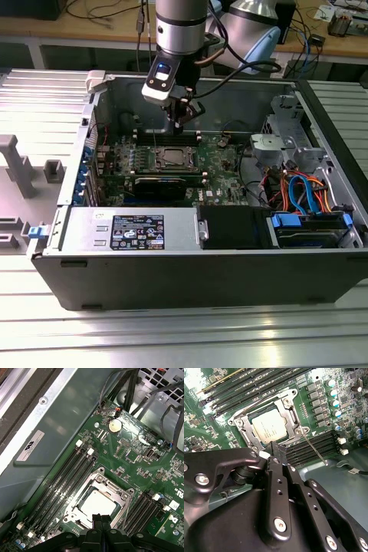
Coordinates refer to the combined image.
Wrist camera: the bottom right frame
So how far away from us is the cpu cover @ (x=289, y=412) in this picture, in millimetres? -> 203 mm
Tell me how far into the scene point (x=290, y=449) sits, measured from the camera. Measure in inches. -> 9.4 in
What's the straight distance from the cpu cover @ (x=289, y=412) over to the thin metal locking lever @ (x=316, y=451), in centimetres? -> 7.5 cm
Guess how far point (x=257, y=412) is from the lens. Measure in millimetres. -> 204 mm
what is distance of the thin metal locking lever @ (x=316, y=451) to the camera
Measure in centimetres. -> 24.0 cm
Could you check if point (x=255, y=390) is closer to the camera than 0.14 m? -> nope
